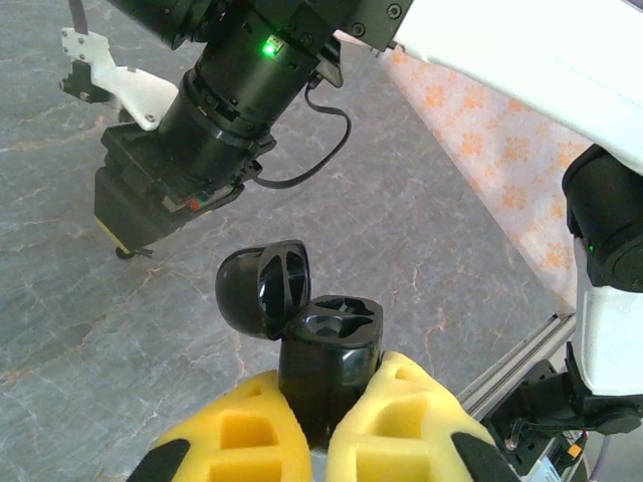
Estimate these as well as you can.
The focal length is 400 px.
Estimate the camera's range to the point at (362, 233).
That's 0.538 metres.
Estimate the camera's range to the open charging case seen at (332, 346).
That's 0.076 metres.
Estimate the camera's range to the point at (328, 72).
That's 0.215 metres.
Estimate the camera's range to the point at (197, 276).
That's 0.376 metres.
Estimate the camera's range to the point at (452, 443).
That's 0.061 metres.
